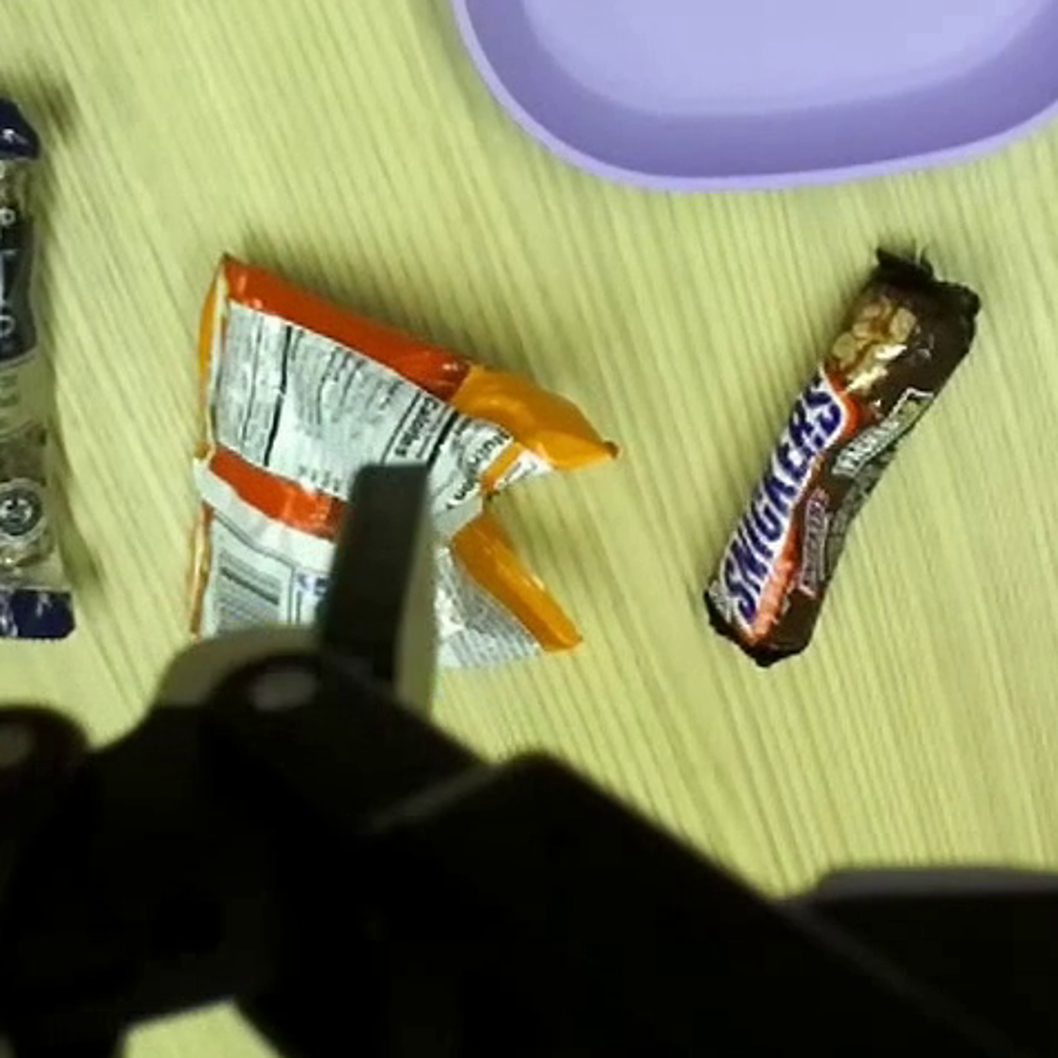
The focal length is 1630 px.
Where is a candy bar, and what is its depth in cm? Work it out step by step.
Location: (834, 463)
Opposite edges: (735, 645), (937, 276)
Span in pixels = sqrt((937 - 735)^2 + (645 - 276)^2) = 421 px
Actual span: about 12.0 cm
Depth = focal length * actual span / span in pixels = 1630 * 12.0 / 421 = 46.5 cm
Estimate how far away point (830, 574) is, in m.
0.470
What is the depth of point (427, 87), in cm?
45.1
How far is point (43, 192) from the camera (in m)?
0.462
